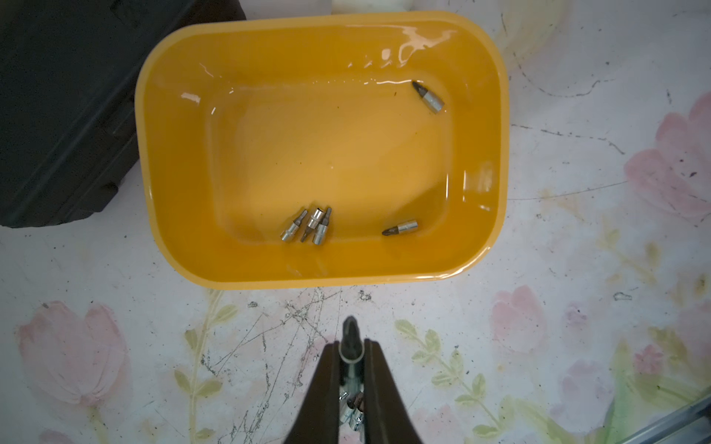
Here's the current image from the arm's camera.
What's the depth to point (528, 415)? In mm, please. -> 257 mm
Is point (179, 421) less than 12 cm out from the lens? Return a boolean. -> false
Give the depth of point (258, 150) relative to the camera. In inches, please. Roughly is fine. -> 9 in
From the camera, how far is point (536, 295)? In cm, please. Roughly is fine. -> 24 cm
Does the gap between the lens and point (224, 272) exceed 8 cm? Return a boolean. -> true
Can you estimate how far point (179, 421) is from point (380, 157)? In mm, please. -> 327 mm
